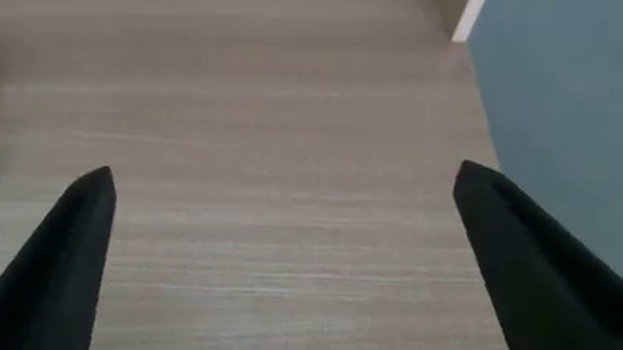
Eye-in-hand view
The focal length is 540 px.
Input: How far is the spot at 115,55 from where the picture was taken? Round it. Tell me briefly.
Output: Approximately 20 inches.
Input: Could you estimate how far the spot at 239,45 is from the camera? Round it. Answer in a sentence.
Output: I'd estimate 21 inches.
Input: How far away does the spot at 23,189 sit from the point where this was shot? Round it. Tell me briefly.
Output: 16 inches or so.
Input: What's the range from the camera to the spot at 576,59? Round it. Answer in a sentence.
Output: The spot at 576,59 sits about 65 inches away.
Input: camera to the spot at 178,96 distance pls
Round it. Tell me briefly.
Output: Depth: 19 inches.
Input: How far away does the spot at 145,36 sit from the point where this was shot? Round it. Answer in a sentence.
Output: Its depth is about 21 inches.
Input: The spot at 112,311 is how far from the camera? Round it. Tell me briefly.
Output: About 15 inches.
